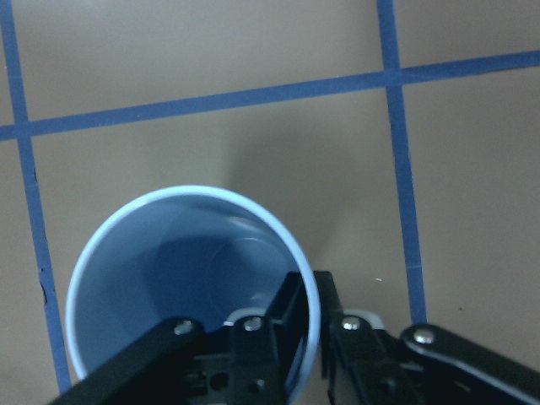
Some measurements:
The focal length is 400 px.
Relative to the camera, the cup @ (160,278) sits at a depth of 8in.
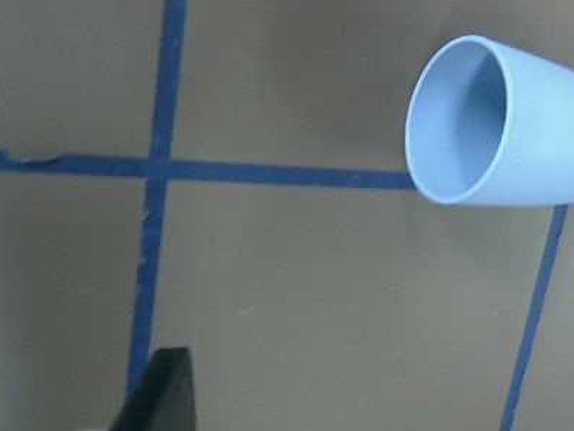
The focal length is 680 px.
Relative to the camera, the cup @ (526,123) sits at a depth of 11in.
